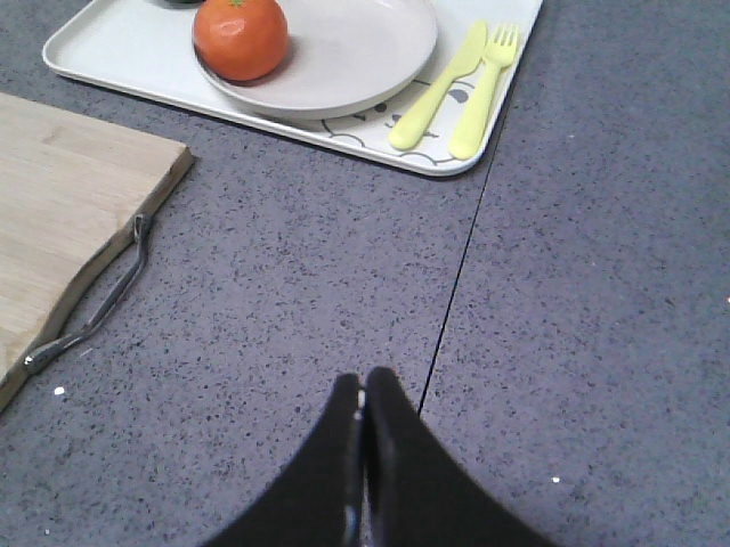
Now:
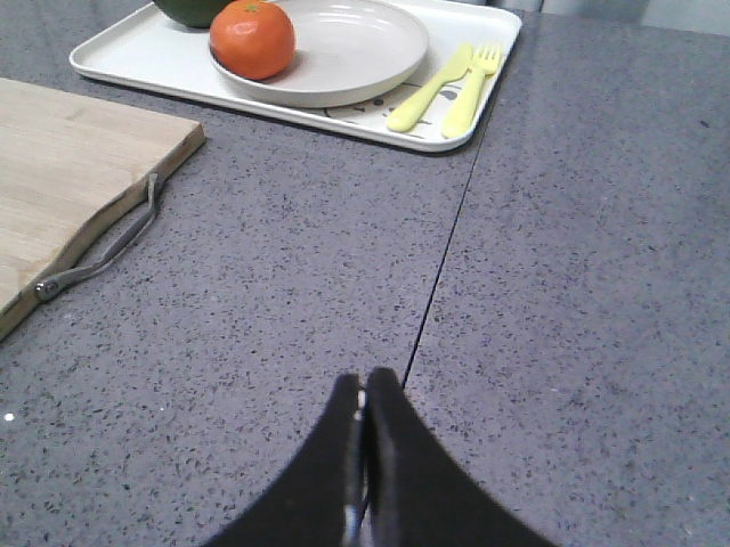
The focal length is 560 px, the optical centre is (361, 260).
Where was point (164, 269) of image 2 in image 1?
[155, 331]
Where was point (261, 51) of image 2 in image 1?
[251, 53]
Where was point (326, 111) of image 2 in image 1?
[324, 122]
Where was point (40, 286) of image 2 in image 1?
[28, 361]
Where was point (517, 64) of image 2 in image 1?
[536, 48]
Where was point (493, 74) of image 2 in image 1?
[509, 66]
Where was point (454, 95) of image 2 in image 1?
[465, 96]
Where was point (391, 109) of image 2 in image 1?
[395, 118]
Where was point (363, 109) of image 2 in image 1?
[364, 118]
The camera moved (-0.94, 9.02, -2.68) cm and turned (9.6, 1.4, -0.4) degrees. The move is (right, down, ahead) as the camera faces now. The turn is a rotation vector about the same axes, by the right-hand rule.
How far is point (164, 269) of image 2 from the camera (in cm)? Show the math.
Same point in image 1: (155, 331)
Lens distortion: small
Corrected for the turn = (155, 331) rotated by (-9.6, -1.4, 0.4) degrees = (131, 429)
Shift in y = 429 - 269 = 160 px
Pixels from centre = 429 - 260 = 169 px
Depth = (focal length * move down - pixels from centre * move ahead) / shift = (560 * 9.02 - 169 * (-2.68)) / 160 = (5051.2 - (-452.92)) / 160 = 5504.12 / 160 = 34.4 cm
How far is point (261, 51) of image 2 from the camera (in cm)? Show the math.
Same point in image 1: (251, 53)
Lens distortion: small
Corrected for the turn = (251, 53) rotated by (-9.6, -1.4, 0.4) degrees = (243, 153)
Shift in y = 153 - 51 = 102 px
Pixels from centre = 153 - 260 = -107 px
Depth = (focal length * move down - pixels from centre * move ahead) / shift = (560 * 9.02 - (-107) * (-2.68)) / 102 = (5051.2 - 286.76) / 102 = 4764.44 / 102 = 46.7 cm
